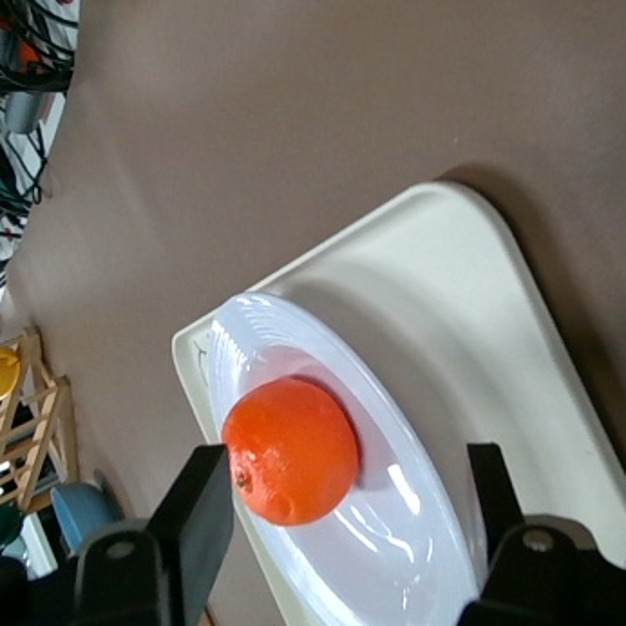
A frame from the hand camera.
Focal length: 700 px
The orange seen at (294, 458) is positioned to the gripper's left.
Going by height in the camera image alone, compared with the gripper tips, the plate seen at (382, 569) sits lower.
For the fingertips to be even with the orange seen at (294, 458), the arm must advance 13.2 centimetres.
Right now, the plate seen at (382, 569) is 20.1 centimetres from the gripper tips.
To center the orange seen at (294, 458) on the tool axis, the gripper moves 3.1 centimetres to the left and 6.0 centimetres down.
